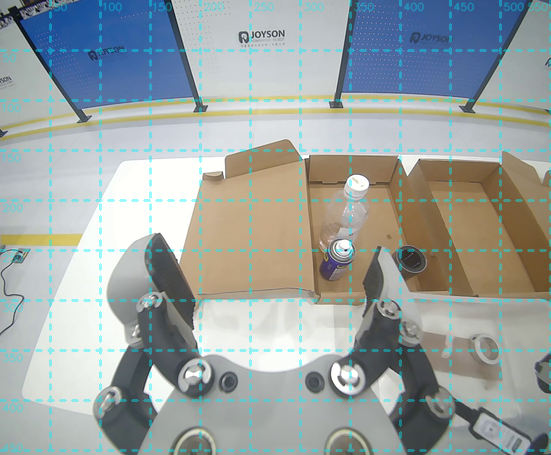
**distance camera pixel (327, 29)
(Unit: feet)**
5.4 feet

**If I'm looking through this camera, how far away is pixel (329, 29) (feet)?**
5.4 feet

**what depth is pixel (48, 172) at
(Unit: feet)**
6.0 feet

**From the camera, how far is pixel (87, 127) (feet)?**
7.2 feet

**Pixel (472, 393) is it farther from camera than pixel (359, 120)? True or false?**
false

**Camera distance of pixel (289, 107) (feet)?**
7.0 feet

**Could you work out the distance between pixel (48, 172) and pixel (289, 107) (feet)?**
8.2 feet

